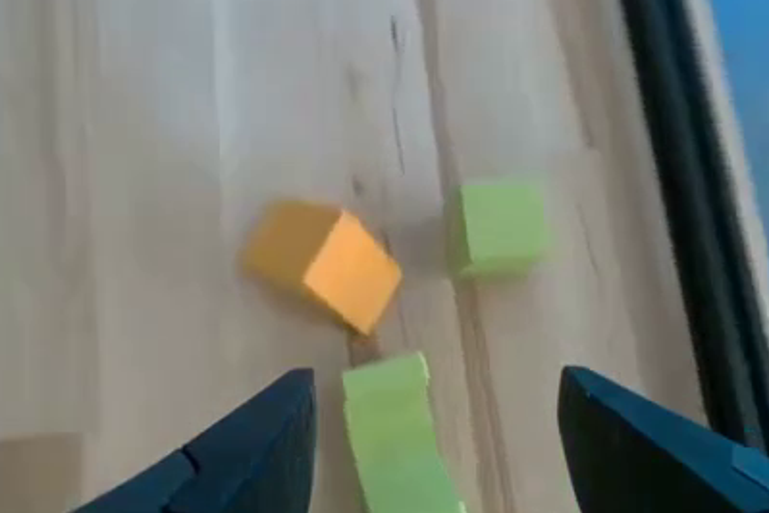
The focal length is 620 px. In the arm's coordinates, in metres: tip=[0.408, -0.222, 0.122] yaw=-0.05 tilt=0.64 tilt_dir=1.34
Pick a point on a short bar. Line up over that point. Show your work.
Short bar: pixel (403, 458)
Going straight down, the gripper lands at: (372, 427)
Error right in the picture ~ 0.013 m
Error up in the picture ~ -0.010 m
Picture right, in the arm's axes = (cos(yaw), sin(yaw)) = (cos(-0.05), sin(-0.05)) = (0.999, -0.050)
Picture up, in the arm's axes = (-sin(yaw), cos(yaw)) = (0.050, 0.999)
Move = error right * picture right + error up * picture up = 0.013 * (0.999, -0.050) + (-0.010) * (0.050, 0.999) = (0.012, -0.011) m
Target = tip + move = (0.408, -0.222) + (0.012, -0.011) = (0.420, -0.233) m
Length of the move = sqrt(0.012**2 + (-0.011)**2) = 0.016 m
Lined up before the move (within 0.02 m)? 0.016 < 0.02, so yes
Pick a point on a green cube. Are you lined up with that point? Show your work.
Green cube: pixel (500, 228)
Going straight down, the gripper lands at: (372, 427)
Error right in the picture ~ 0.044 m
Error up in the picture ~ 0.069 m
Picture right, in the arm's axes = (cos(yaw), sin(yaw)) = (cos(-0.05), sin(-0.05)) = (0.999, -0.050)
Picture up, in the arm's axes = (-sin(yaw), cos(yaw)) = (0.050, 0.999)
Move = error right * picture right + error up * picture up = 0.044 * (0.999, -0.050) + 0.069 * (0.050, 0.999) = (0.047, 0.067) m
Target = tip + move = (0.408, -0.222) + (0.047, 0.067) = (0.455, -0.155) m
Length of the move = sqrt(0.047**2 + 0.067**2) = 0.082 m
Lined up (within 0.02 m)? 0.082 >= 0.02, so no
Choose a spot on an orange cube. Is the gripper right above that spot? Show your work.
Orange cube: pixel (322, 265)
Going straight down, the gripper lands at: (372, 427)
Error right in the picture ~ -0.019 m
Error up in the picture ~ 0.054 m
Picture right, in the arm's axes = (cos(yaw), sin(yaw)) = (cos(-0.05), sin(-0.05)) = (0.999, -0.050)
Picture up, in the arm's axes = (-sin(yaw), cos(yaw)) = (0.050, 0.999)
Move = error right * picture right + error up * picture up = -0.019 * (0.999, -0.050) + 0.054 * (0.050, 0.999) = (-0.016, 0.055) m
Target = tip + move = (0.408, -0.222) + (-0.016, 0.055) = (0.392, -0.167) m
Length of the move = sqrt((-0.016)**2 + 0.055**2) = 0.057 m
Lined up (within 0.02 m)? 0.057 >= 0.02, so no
